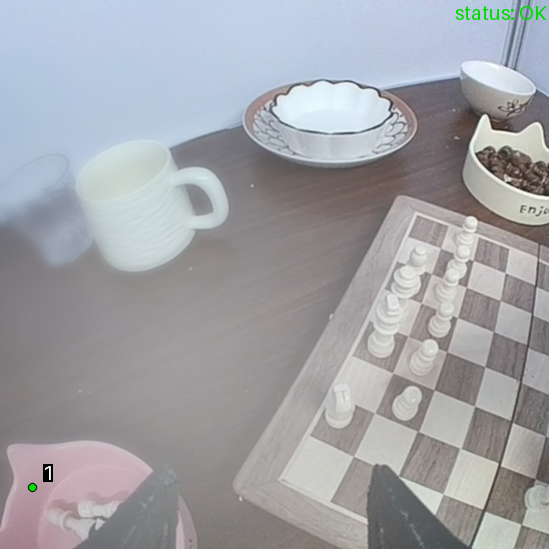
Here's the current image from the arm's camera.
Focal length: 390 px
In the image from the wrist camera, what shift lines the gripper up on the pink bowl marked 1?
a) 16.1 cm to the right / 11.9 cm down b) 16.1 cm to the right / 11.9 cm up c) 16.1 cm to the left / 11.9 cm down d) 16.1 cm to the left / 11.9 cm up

c

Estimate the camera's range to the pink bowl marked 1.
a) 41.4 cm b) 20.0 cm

b

